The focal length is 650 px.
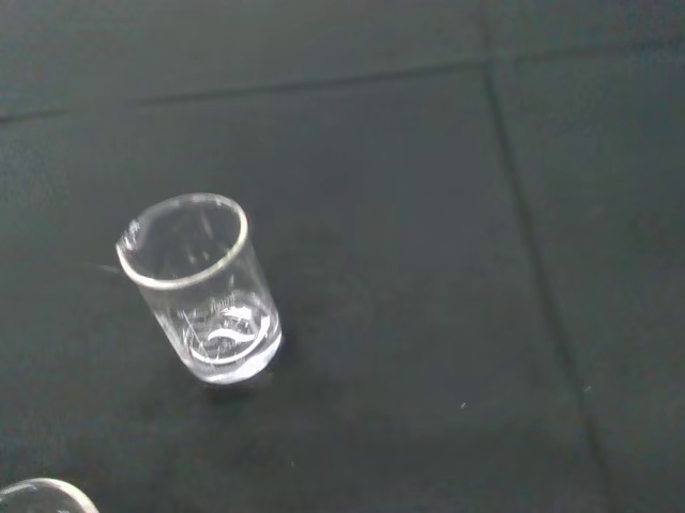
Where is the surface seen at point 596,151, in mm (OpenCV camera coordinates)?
(187, -79, 490)

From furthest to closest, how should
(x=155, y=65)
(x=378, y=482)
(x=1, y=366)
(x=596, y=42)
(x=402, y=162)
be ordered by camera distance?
(x=155, y=65) > (x=596, y=42) > (x=402, y=162) > (x=1, y=366) > (x=378, y=482)

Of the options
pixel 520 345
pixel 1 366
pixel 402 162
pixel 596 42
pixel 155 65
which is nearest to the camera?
pixel 520 345

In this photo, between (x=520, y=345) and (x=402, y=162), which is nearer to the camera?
(x=520, y=345)

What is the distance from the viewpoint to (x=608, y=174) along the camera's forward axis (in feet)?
1.55

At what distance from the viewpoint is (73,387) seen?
416mm

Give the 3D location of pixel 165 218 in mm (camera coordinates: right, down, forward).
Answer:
(-104, -23, 378)

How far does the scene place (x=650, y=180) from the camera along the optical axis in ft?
1.52

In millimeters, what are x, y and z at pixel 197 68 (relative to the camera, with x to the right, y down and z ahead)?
(-148, -189, 658)

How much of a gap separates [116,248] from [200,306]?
6.93 inches

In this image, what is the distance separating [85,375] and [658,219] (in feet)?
1.27

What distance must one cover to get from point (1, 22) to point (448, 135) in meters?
0.60

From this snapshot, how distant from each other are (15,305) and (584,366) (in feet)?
1.27

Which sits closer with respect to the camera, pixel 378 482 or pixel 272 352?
pixel 378 482

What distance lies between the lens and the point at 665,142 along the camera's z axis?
0.48 metres

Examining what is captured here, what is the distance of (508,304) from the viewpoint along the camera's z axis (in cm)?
40.8

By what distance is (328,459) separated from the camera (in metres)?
0.36

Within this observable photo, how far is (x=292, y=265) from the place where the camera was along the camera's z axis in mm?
458

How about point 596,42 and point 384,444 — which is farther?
point 596,42

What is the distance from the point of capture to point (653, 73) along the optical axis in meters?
0.54

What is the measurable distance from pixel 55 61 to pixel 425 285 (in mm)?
517

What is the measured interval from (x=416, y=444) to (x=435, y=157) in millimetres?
242

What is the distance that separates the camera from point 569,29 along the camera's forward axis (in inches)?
23.82
